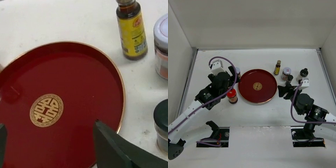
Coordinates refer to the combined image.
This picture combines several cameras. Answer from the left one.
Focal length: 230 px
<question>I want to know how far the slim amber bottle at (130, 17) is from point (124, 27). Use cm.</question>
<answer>That's roughly 1.9 cm.</answer>
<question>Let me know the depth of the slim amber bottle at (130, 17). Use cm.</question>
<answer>It's 35.8 cm away.</answer>
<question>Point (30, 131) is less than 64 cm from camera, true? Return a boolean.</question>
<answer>true</answer>
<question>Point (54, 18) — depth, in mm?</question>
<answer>Depth: 579 mm.</answer>
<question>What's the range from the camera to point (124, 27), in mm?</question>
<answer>It's roughly 373 mm from the lens.</answer>
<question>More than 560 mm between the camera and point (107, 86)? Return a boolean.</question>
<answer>false</answer>
